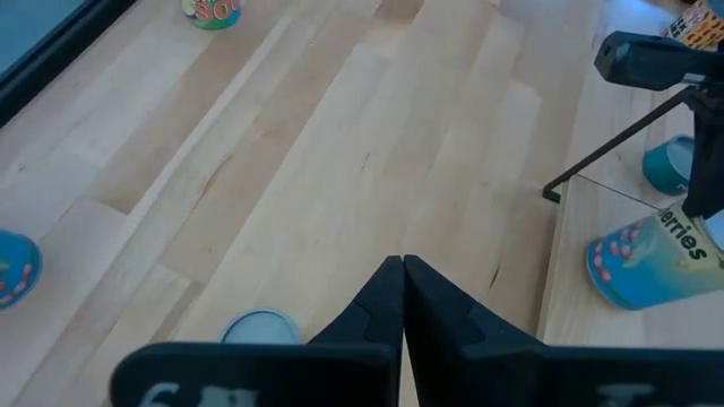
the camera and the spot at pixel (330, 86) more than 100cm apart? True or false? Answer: false
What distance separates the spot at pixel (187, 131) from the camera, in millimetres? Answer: It's roughly 363mm from the lens.
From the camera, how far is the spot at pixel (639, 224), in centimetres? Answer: It's about 28.1cm away.
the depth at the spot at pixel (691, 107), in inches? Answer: About 9.5in.
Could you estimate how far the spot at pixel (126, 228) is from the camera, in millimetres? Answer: The camera is 321mm from the spot at pixel (126, 228).
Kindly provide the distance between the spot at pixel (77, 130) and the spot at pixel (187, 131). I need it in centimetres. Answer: That's roughly 9.9cm.
